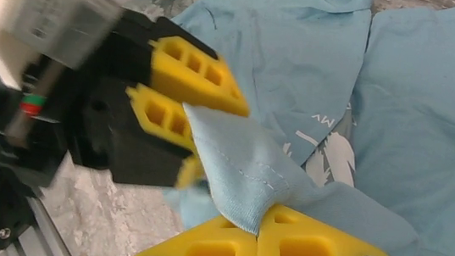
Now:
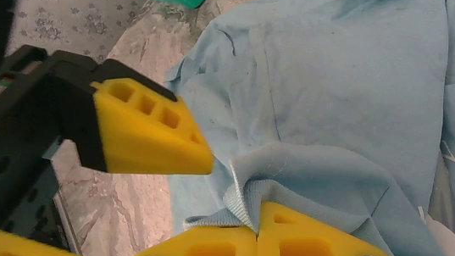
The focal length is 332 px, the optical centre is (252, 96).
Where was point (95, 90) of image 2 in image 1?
moved
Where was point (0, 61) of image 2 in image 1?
moved
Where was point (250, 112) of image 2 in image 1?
hidden
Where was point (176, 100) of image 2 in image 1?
moved
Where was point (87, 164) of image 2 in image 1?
moved
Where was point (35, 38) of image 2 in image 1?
out of view
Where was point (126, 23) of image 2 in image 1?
out of view
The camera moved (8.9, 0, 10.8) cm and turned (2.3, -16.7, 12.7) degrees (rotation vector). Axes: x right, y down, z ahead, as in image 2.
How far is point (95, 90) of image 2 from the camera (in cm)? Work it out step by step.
Match in image 1: it moved, so can't triangulate
Depth by eye: about 14.4 cm
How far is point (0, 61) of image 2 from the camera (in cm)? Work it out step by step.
Match in image 1: it moved, so can't triangulate
Depth by eye: about 12.1 cm
